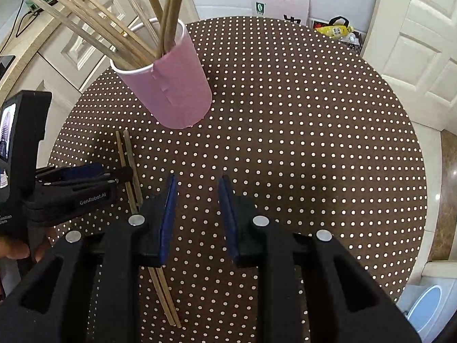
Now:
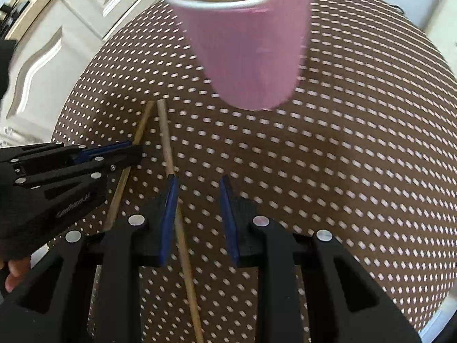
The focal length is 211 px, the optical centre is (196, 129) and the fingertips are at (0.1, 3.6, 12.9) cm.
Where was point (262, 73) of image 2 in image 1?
[171, 102]
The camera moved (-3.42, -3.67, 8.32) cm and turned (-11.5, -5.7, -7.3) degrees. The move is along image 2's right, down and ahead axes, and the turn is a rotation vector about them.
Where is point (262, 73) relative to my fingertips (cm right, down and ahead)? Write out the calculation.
Match in image 1: (171, 102)
Lens distortion: small
Without the rotation = (171, 102) rotated by (11.5, 5.7, 7.3) degrees = (198, 56)
Parallax in x = 198 - 262 = -64 px
Pixels from centre = 198 - 196 = 2 px
Depth = (focal length * move right - pixels from centre * move ahead) / parallax = (211 * (-3.42) - 2 * 8.32) / (-64) = (-721.62 - 16.64) / (-64) = -738.26 / (-64) = 11.5 cm
Right of the camera ≈ 3.9 cm
Down from the camera ≈ -3.2 cm
From the fingertips = (right, down, depth) - fingertips = (3.9, -3.2, 11.5) - (0.1, 3.6, 12.9) = (3.8, -6.8, -1.4) cm
Would the fingertips close on that exact spot? no
